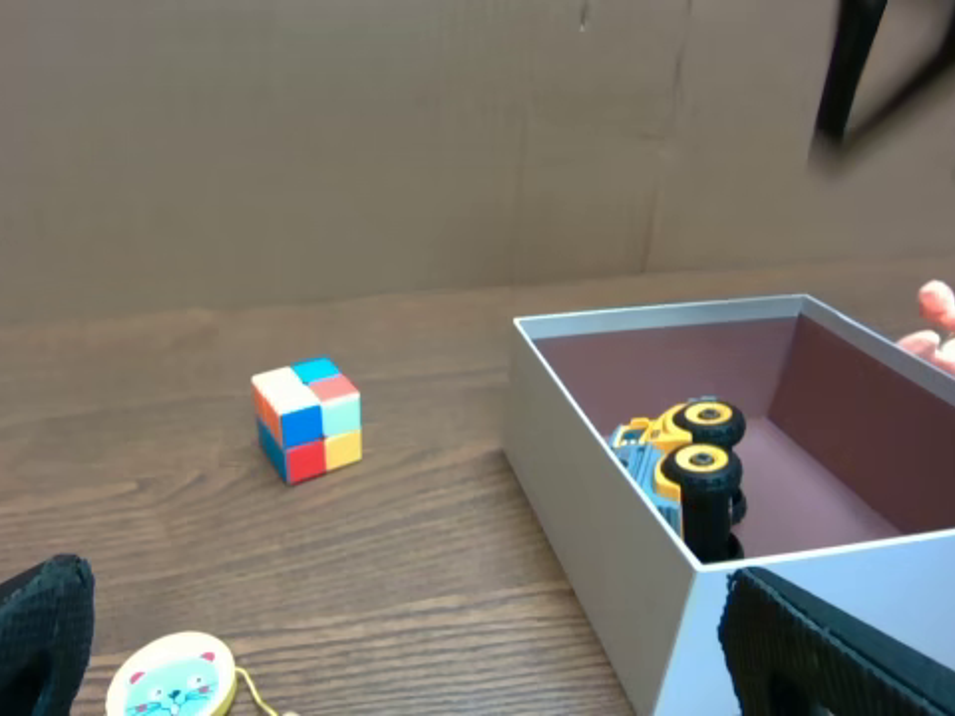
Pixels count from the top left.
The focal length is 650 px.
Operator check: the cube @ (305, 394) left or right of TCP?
left
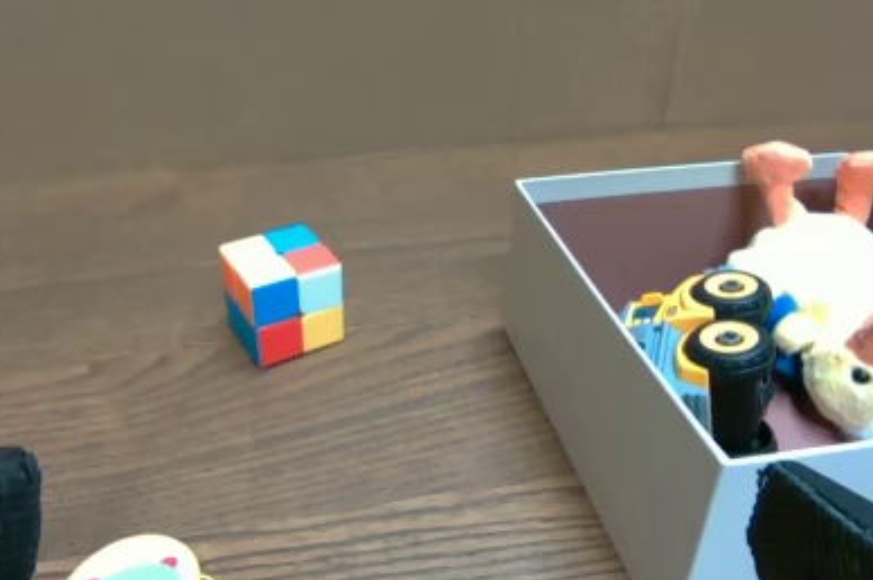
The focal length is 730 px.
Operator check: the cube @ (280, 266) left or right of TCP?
left
